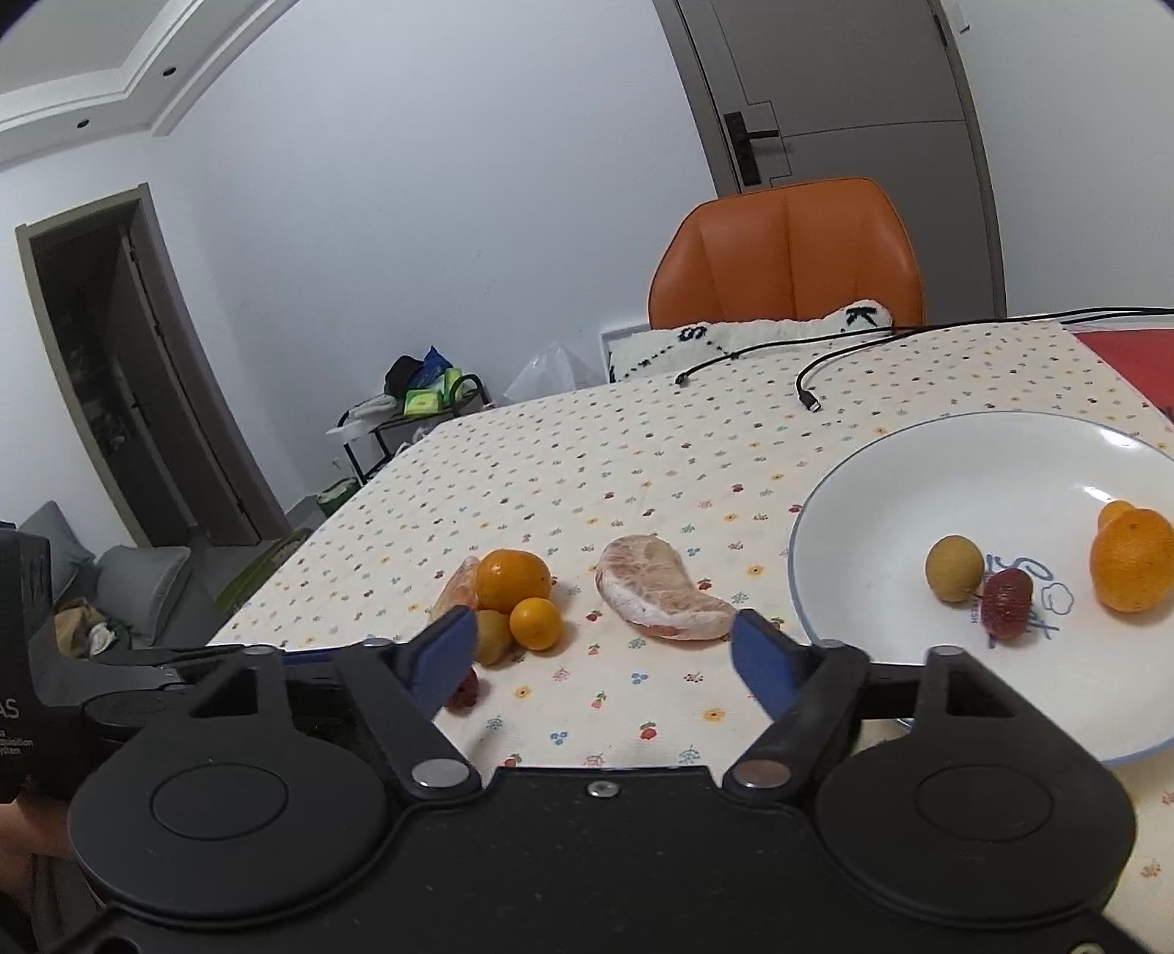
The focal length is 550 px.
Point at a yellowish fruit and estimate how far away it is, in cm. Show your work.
Position in the image: (536, 621)
Endpoints: (509, 624), (561, 624)
Size in pixels = 561 − 509 = 52 px
Actual size ≈ 2.4 cm
Distance from the camera = focal length × actual size ÷ size in pixels = 550 × 2.4 ÷ 52 = 25.4 cm
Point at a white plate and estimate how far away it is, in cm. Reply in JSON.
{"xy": [1017, 481], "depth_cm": 21.5}
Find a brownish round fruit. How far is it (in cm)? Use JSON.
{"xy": [495, 641], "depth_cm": 24.6}
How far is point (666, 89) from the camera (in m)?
1.322
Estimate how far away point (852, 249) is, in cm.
71.5
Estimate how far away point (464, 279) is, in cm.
181.4
